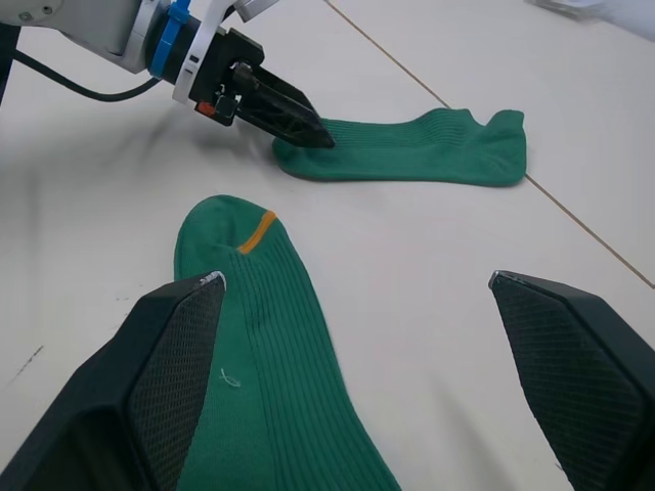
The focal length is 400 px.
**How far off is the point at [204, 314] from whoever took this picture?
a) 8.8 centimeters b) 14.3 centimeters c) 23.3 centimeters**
a

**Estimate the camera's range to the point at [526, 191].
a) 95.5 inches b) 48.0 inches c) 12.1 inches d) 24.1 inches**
c

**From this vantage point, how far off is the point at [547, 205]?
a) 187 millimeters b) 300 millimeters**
b

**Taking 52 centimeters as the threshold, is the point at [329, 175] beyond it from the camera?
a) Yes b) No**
b

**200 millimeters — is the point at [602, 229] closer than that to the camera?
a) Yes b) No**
b

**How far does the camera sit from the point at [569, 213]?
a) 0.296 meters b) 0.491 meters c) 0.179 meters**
a

